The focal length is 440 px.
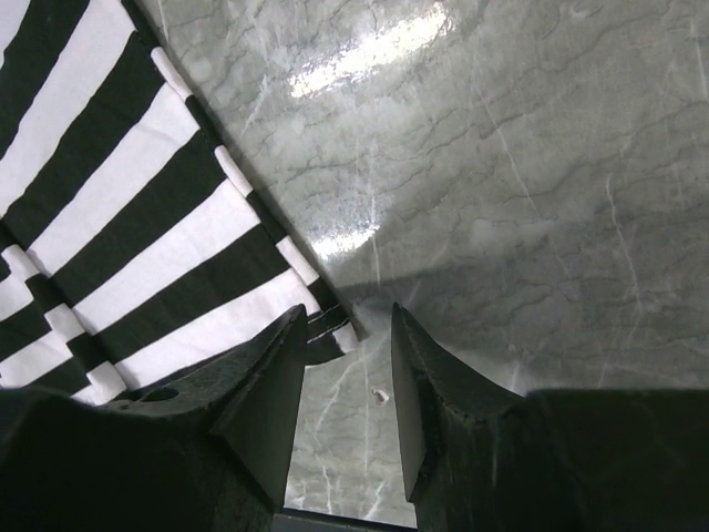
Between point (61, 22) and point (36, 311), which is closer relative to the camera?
point (61, 22)

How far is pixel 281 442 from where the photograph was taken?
0.110 metres

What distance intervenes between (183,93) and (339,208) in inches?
2.69

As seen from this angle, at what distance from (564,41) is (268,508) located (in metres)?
0.127

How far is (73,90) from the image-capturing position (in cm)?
17.1

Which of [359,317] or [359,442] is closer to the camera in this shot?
[359,317]

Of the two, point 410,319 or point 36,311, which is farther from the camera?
point 36,311

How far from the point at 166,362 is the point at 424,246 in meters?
0.154

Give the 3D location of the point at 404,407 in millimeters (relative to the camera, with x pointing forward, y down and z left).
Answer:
(108, 36, -10)

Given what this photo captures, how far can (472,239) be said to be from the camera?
0.424 ft

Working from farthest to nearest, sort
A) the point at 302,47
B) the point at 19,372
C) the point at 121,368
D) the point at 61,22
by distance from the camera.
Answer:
the point at 19,372, the point at 121,368, the point at 61,22, the point at 302,47

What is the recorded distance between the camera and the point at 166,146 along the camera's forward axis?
0.533 ft

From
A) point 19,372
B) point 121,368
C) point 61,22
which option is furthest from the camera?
point 19,372

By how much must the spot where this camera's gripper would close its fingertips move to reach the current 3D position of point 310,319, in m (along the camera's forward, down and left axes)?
(0.017, 0.003, 0.015)

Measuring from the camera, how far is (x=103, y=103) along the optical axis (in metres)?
0.167

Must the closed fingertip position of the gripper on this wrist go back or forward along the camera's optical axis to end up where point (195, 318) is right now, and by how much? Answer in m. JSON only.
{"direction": "forward", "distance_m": 0.047}

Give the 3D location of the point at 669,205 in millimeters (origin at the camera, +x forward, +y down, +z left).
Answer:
(105, -14, -75)

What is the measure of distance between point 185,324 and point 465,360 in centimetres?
12.9

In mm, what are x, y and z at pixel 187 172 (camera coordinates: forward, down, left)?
(163, -34, 66)

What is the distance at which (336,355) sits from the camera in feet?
0.546

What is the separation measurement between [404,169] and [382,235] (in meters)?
0.023

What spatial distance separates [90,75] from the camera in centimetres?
16.4

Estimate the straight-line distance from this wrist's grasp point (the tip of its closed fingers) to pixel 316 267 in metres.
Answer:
0.022

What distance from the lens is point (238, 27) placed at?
133 mm

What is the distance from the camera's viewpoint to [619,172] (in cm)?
10.7

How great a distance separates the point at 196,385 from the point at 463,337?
90mm

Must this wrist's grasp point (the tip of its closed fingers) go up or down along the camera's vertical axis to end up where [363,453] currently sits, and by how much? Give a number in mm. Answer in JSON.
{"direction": "down", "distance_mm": 64}
